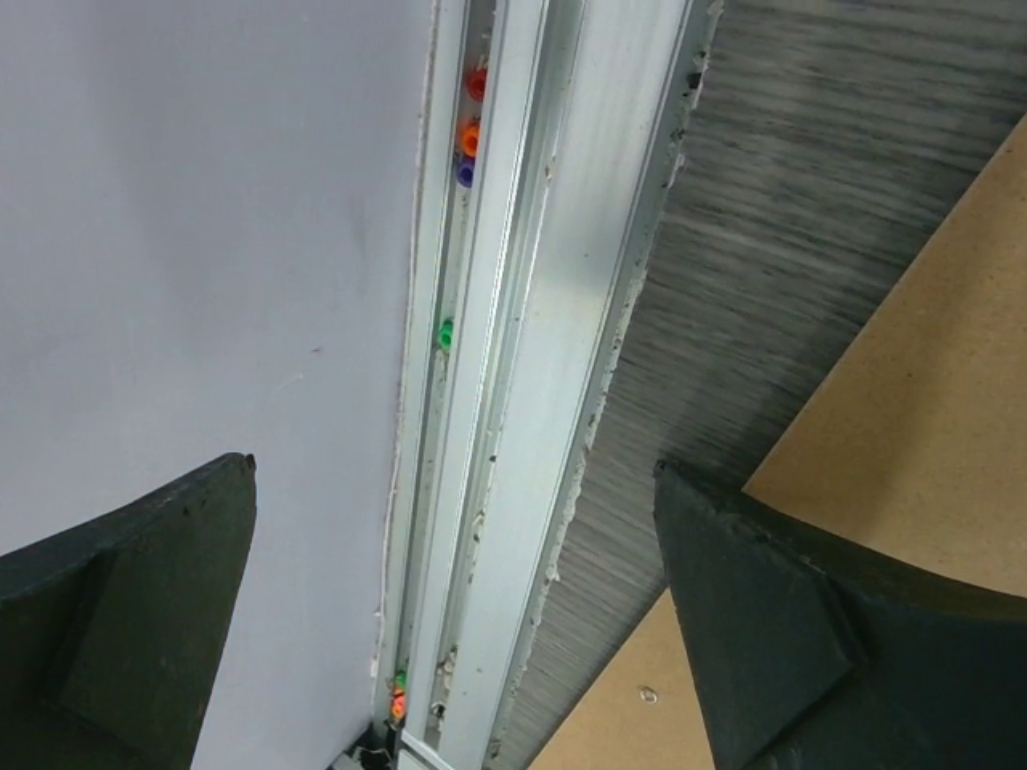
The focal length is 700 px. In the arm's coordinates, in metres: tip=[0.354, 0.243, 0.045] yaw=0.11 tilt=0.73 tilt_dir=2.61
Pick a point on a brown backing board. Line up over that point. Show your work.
Brown backing board: at (960, 453)
Where the gripper would land: (549, 400)
Offset right in the picture: about 0.086 m
Offset up in the picture: about 0.023 m, ignoring height (the point only appears below the landing spot because of the viewpoint)
Picture right, in the arm's axes = (cos(yaw), sin(yaw)) = (cos(0.11), sin(0.11)) = (0.994, 0.110)
Picture up, in the arm's axes = (-sin(yaw), cos(yaw)) = (-0.110, 0.994)
Move = offset right * picture right + offset up * picture up = 0.086 * (0.994, 0.110) + 0.023 * (-0.110, 0.994) = (0.083, 0.032) m
Target = tip + move = (0.354, 0.243) + (0.083, 0.032) = (0.437, 0.275) m
Length of the move = sqrt(0.083^2 + 0.032^2) = 0.089 m
Lined up already (within 0.02 m)? 0.089 >= 0.02, so no
